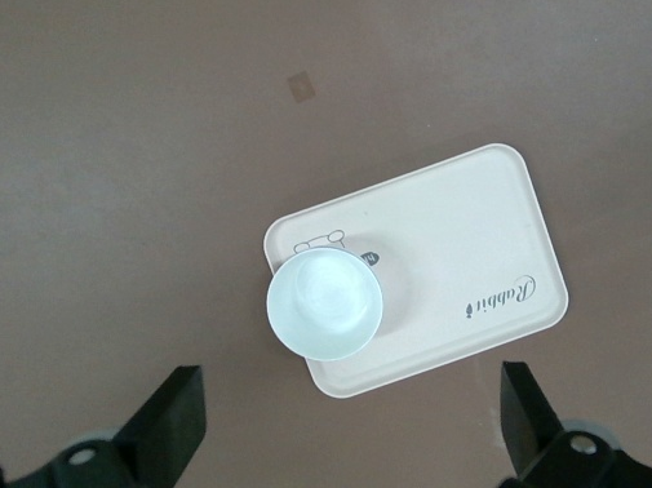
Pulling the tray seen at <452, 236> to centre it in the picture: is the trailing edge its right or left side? right
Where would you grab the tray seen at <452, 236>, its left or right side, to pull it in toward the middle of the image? left
